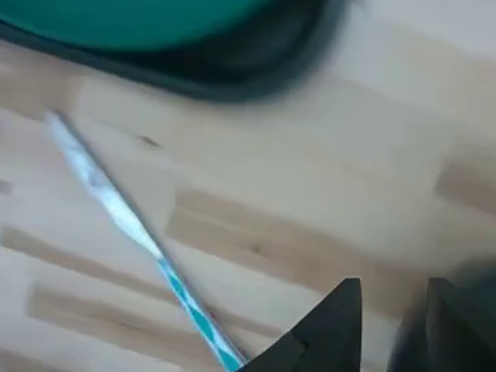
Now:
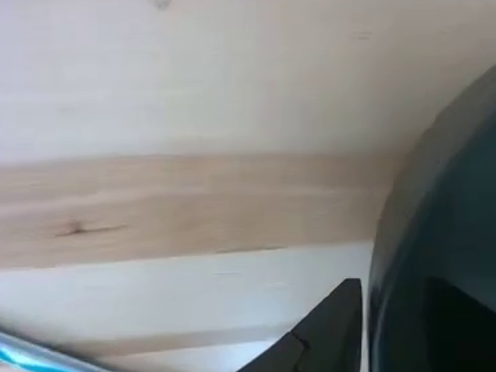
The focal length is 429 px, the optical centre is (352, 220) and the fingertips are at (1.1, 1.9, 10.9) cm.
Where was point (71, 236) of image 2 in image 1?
[251, 251]
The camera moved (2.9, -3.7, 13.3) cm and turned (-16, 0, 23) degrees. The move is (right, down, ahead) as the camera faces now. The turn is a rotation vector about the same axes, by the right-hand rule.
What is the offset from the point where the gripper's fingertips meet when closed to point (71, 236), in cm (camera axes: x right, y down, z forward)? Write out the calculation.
Match in image 1: (251, 251)
Lens distortion: small
With the camera's turn undone = (251, 251) rotated by (16, 0, -23) degrees = (247, 171)
Parallax in x = 247 - 71 = 176 px
Pixels from centre = 247 - 352 = -105 px
Depth = (focal length × move right - pixels from centre × move ahead) / parallax = (429 × 2.9 - (-105) × 13.3) / 176 = (1244.1 - (-1396.5)) / 176 = 2640.6 / 176 = 15.0 cm
Right of the camera = (x - centre x) × depth / focal length = (71 - 352) × 15.0 / 429 = -9.8 cm
Down from the camera = (y - centre y) × depth / focal length = (236 - 220) × 15.0 / 429 = 0.6 cm
Offset = (right, down, depth) - fingertips = (-9.8, 0.6, 15.0) - (1.1, 1.9, 10.9) = (-10.9, -1.3, 4.1) cm
If I closed now, would that point be between the fingertips? no
